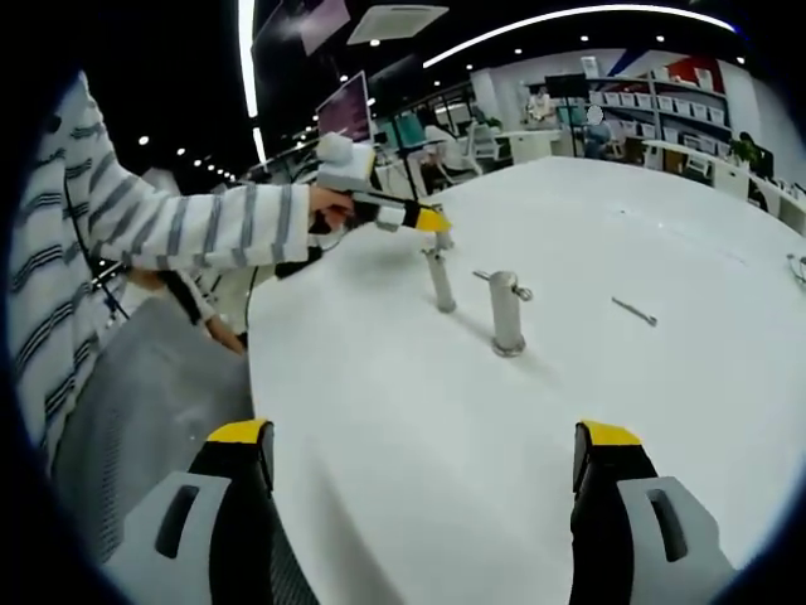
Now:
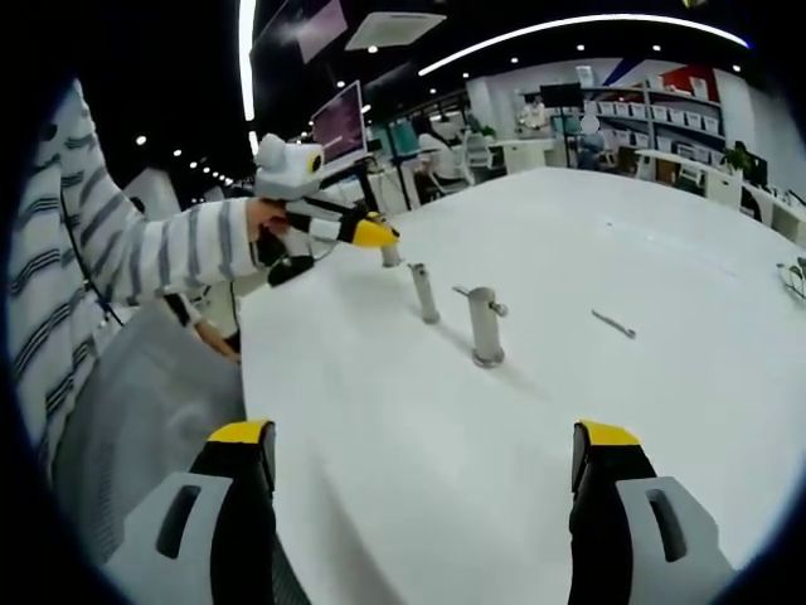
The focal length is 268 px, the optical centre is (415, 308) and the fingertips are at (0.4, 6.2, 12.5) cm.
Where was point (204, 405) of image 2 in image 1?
[210, 400]
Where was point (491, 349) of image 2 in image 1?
[512, 338]
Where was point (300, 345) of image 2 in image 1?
[310, 336]
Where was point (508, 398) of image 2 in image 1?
[529, 389]
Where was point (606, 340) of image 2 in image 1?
[626, 328]
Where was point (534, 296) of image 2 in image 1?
[553, 283]
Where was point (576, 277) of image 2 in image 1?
[593, 264]
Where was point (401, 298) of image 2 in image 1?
[415, 285]
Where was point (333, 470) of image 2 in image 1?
[334, 468]
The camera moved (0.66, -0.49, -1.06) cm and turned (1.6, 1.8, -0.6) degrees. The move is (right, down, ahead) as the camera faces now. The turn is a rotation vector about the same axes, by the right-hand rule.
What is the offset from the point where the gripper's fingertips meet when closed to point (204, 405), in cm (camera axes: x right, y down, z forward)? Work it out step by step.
Match in image 1: (210, 400)
Lens distortion: too large to triangulate
Depth ≈ 20.2 cm
Right of the camera ≈ -22.1 cm
Down from the camera ≈ 10.2 cm
Offset = (right, down, depth) - fingertips = (-22.1, 10.2, 20.2) - (0.4, 6.2, 12.5) = (-22.5, 4.0, 7.7) cm
Between the fingers? no
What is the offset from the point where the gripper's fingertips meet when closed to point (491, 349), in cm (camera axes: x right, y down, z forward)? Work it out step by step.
Match in image 1: (512, 338)
Lens distortion: too large to triangulate
Depth ≈ 19.9 cm
Right of the camera ≈ 5.9 cm
Down from the camera ≈ 3.2 cm
Offset = (right, down, depth) - fingertips = (5.9, 3.2, 19.9) - (0.4, 6.2, 12.5) = (5.5, -3.0, 7.4) cm
Between the fingers? no
